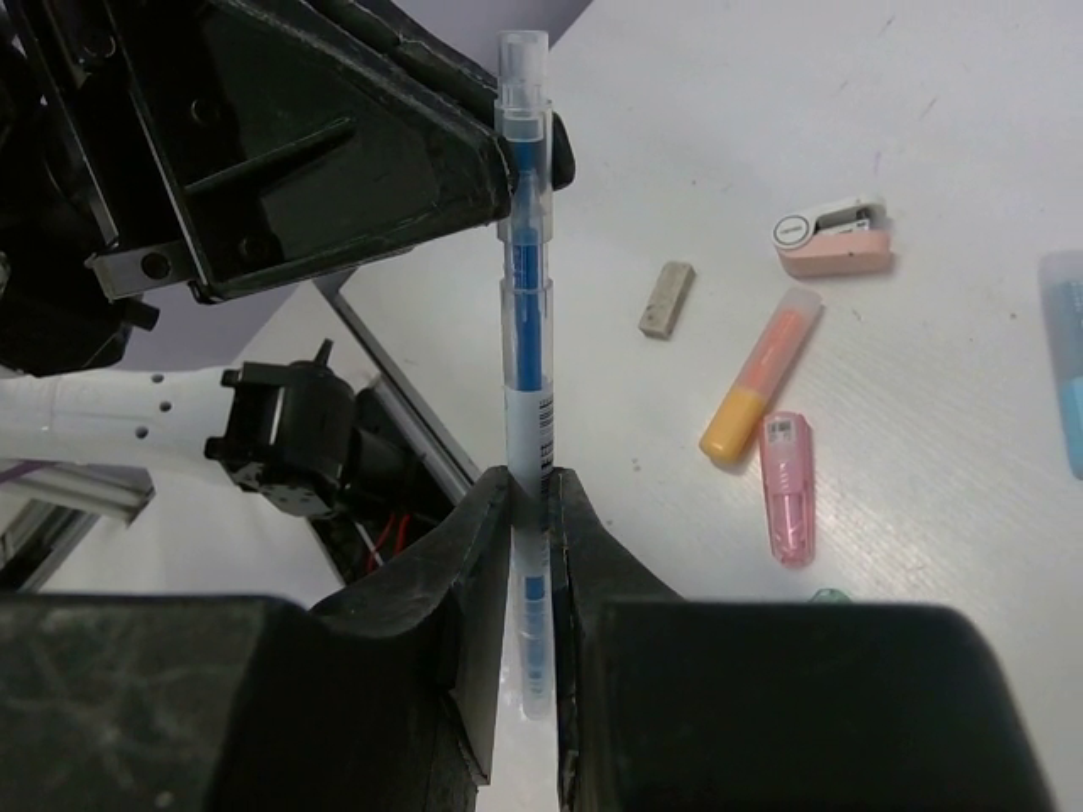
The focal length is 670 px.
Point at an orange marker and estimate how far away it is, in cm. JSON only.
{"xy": [735, 422], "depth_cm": 38.5}
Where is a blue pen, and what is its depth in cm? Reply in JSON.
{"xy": [525, 110], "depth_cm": 10.5}
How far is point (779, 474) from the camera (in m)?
0.363
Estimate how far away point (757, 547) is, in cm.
36.6
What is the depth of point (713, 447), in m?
0.385
